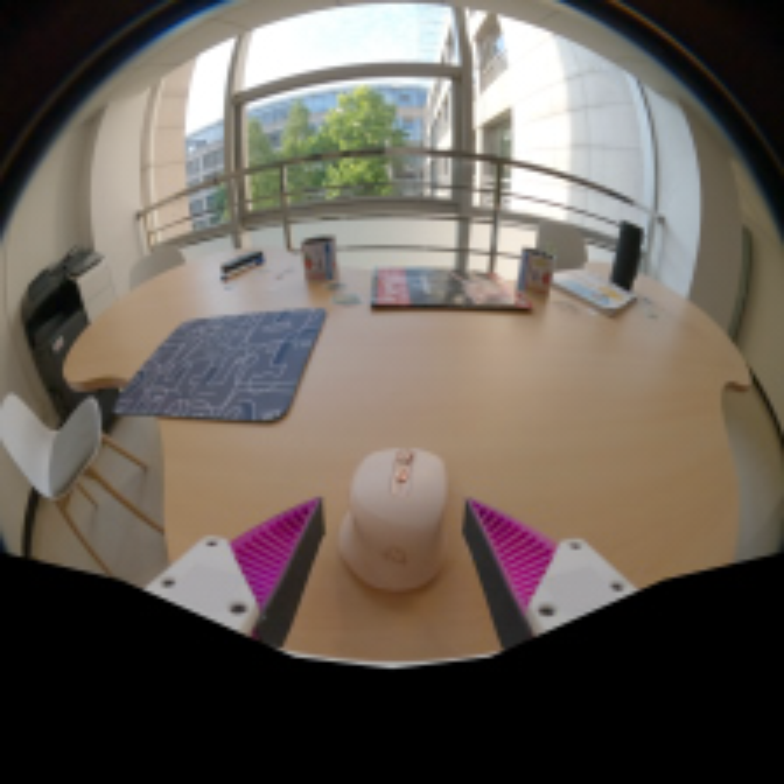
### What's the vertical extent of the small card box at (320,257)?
Its top is 3.1 inches up.

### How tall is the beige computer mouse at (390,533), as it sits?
It stands 1.6 inches high.

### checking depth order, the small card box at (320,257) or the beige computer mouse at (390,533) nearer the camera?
Closer: the beige computer mouse

